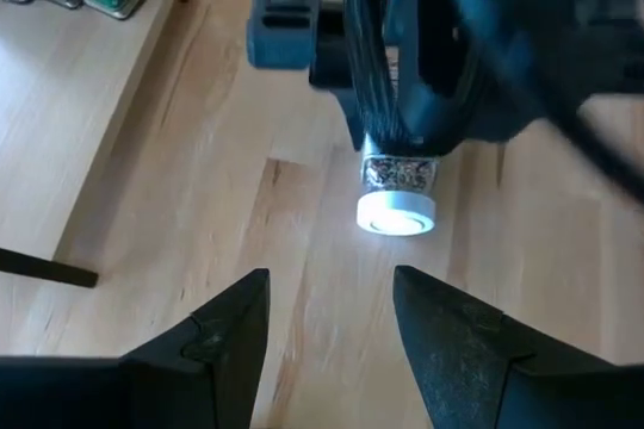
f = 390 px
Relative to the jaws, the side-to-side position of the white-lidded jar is 1.5 inches to the right.
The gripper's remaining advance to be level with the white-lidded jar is 2.8 inches.
